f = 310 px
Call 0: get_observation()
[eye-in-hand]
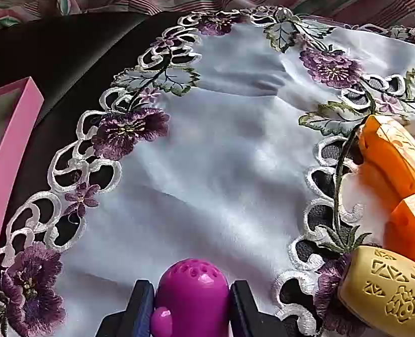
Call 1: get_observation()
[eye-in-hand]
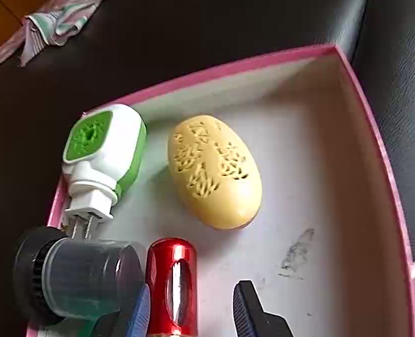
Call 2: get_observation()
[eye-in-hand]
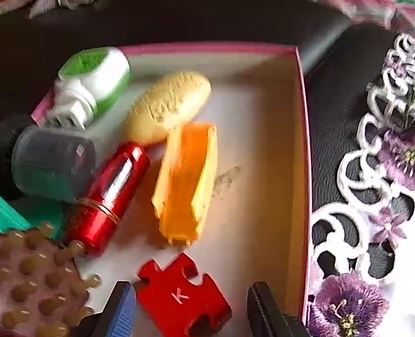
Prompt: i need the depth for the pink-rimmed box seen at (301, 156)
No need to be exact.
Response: 7in

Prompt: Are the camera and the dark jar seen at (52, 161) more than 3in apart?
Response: Yes

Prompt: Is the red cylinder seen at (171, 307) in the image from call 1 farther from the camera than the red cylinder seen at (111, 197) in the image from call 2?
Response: No

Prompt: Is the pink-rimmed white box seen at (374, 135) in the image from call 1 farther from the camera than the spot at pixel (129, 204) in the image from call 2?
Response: No

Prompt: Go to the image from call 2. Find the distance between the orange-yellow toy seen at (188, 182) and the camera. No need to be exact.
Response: 6in

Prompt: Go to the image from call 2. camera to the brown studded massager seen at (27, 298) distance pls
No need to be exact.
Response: 4in

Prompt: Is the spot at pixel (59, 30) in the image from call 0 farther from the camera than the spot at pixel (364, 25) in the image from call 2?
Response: Yes

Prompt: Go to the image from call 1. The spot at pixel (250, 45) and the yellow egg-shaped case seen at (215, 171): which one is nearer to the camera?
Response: The yellow egg-shaped case seen at (215, 171)

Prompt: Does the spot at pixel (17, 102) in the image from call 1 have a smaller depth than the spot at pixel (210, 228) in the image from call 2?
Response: No

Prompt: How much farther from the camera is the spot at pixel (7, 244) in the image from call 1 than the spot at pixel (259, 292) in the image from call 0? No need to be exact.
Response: 4in

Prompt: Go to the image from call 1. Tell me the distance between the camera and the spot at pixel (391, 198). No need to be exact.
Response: 4in

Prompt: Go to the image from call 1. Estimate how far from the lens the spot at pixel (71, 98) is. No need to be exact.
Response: 13in

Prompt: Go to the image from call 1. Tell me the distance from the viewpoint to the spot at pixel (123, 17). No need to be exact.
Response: 16in

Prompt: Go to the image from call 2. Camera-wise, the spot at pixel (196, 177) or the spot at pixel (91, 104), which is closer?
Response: The spot at pixel (196, 177)

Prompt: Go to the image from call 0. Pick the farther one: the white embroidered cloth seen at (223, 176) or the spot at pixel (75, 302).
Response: The white embroidered cloth seen at (223, 176)

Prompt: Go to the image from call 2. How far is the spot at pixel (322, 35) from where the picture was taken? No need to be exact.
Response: 12in

